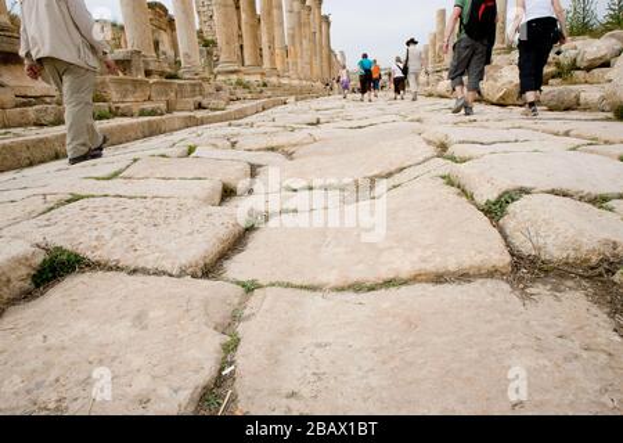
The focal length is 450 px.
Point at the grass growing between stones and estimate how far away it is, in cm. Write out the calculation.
Location: (58, 266)
Opposite edges: (32, 278), (82, 256)
Span in pixels = √((82 - 32)² + (278 - 256)²) = 55 px
True span ≈ 19.5 cm
Depth = focal length · true span / span in pixels = 450 · 19.5 / 55 = 159.5 cm
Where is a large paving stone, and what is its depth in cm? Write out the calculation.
Location: (377, 252)
Opposite edges: (227, 263), (496, 233)
Span in pixels = √((496 - 227)² + (263 - 233)²) = 271 px
True span ≈ 97.2 cm
Depth = focal length · true span / span in pixels = 450 · 97.2 / 271 = 161.4 cm
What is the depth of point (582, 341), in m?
1.17
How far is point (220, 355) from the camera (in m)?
1.23
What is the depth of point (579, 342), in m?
1.16
